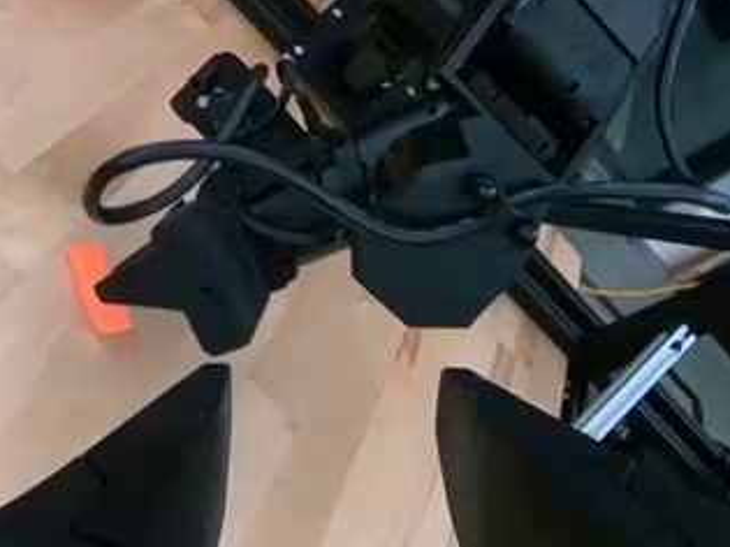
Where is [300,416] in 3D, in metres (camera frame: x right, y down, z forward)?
(-0.044, 0.093, 0.490)

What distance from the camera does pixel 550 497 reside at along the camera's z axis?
7.5 centimetres

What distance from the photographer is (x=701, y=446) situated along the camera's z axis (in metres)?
0.862

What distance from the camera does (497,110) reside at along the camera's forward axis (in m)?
0.309

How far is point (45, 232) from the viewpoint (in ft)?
1.348

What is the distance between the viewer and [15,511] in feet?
0.199

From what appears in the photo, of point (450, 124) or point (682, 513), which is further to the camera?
point (450, 124)

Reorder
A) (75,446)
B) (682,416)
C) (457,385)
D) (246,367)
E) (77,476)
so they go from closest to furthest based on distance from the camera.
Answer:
(77,476), (457,385), (75,446), (246,367), (682,416)

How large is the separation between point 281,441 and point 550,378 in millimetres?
357

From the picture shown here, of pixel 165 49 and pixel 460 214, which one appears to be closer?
pixel 460 214

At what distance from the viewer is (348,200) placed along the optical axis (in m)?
0.304

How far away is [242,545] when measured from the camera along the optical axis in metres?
0.412

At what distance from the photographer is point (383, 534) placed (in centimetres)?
49.6

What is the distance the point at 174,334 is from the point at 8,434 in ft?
0.404

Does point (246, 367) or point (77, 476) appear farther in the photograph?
point (246, 367)

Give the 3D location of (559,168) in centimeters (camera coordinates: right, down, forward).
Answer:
(7.8, -4.3, 31.8)

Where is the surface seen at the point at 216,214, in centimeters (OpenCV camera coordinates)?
(-6.1, -2.4, 30.0)

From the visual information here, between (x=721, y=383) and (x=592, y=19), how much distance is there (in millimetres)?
3645

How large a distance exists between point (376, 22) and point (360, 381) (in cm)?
32.0

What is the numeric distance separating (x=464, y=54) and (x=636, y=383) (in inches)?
19.28

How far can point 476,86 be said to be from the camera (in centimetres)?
31.1

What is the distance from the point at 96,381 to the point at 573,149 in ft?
0.868

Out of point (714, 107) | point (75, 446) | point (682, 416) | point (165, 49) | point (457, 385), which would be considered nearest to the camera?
point (457, 385)
